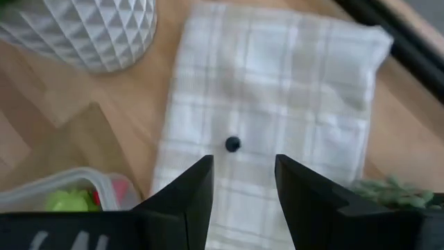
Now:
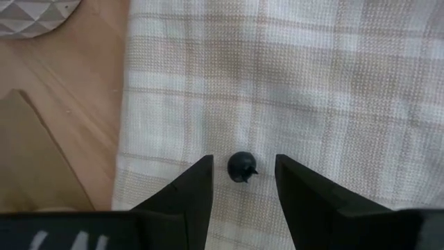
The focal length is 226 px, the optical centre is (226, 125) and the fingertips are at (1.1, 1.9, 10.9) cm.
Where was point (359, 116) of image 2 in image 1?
[291, 118]
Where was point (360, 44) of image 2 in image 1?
[291, 83]
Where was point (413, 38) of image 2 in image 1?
[314, 82]
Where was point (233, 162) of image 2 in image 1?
[228, 142]
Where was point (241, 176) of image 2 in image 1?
[232, 148]
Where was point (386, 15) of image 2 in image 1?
[302, 71]
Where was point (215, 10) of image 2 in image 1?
[221, 64]
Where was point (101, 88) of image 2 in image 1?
[149, 103]
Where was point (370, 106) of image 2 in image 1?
[296, 114]
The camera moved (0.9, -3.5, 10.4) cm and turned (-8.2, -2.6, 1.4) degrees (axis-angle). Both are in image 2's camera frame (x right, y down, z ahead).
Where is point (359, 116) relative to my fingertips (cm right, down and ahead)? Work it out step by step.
Match in image 1: (291, 118)
Lens distortion: small
With the camera's turn undone = (291, 118) rotated by (8.2, 2.6, -1.4) degrees = (303, 83)
Disparity in x = 303 - 359 = -56 px
Pixels from centre = 303 - 226 = 77 px
Depth = (focal length * move right - pixels from centre * move ahead) / disparity = (226 * 0.9 - 77 * 10.4) / (-56) = (203.4 - 800.8) / (-56) = -597.4 / (-56) = 10.7 cm
Right of the camera = (x - centre x) * depth / focal length = (359 - 226) * 10.7 / 226 = 6.3 cm
Down from the camera = (y - centre y) * depth / focal length = (116 - 125) * 10.7 / 226 = -0.4 cm
From the fingertips = (right, down, depth) - fingertips = (6.3, -0.4, 10.7) - (1.1, 1.9, 10.9) = (5.2, -2.3, -0.2) cm
Between the fingers? no
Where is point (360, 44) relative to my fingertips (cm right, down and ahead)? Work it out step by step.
Match in image 1: (291, 83)
Lens distortion: small
With the camera's turn undone = (291, 83) rotated by (8.2, 2.6, -1.4) degrees = (304, 46)
Disparity in x = 304 - 360 = -56 px
Pixels from centre = 304 - 226 = 78 px
Depth = (focal length * move right - pixels from centre * move ahead) / disparity = (226 * 0.9 - 78 * 10.4) / (-56) = (203.4 - 811.2) / (-56) = -607.8 / (-56) = 10.9 cm
Right of the camera: about 6.6 cm
Down from the camera: about -4.0 cm
From the fingertips = (right, down, depth) - fingertips = (6.6, -4.0, 10.9) - (1.1, 1.9, 10.9) = (5.5, -5.9, 0.0) cm
Between the fingers? no
